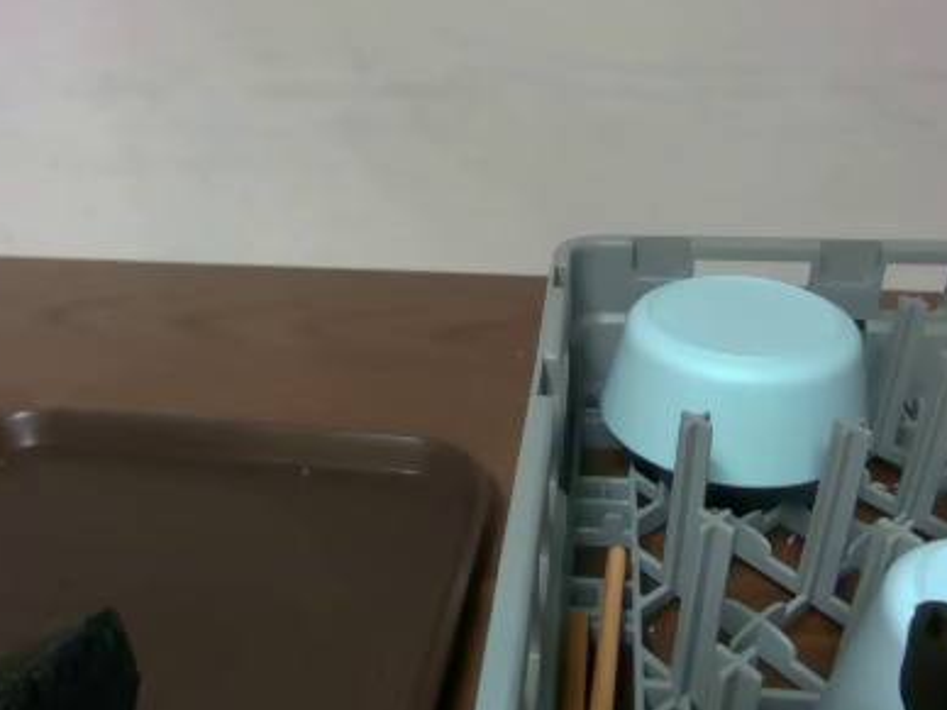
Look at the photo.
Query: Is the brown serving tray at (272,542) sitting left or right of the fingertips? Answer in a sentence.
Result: With respect to the fingers, the brown serving tray at (272,542) is located on the left.
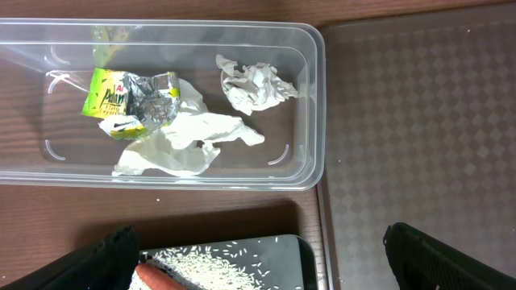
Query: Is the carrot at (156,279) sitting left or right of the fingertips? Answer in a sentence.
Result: With respect to the fingers, the carrot at (156,279) is located on the left.
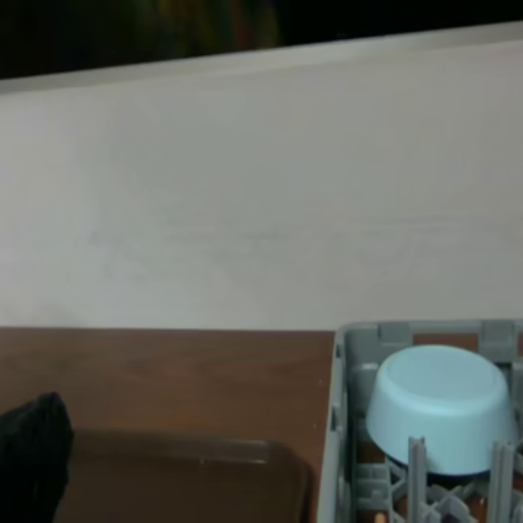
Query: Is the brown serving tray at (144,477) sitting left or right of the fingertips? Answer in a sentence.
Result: With respect to the fingers, the brown serving tray at (144,477) is located on the left.
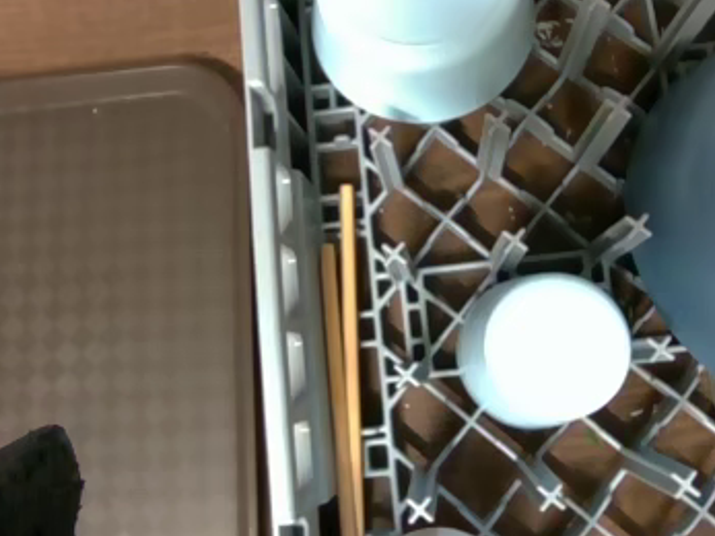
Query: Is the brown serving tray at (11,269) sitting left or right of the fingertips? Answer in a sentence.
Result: With respect to the fingers, the brown serving tray at (11,269) is located on the left.
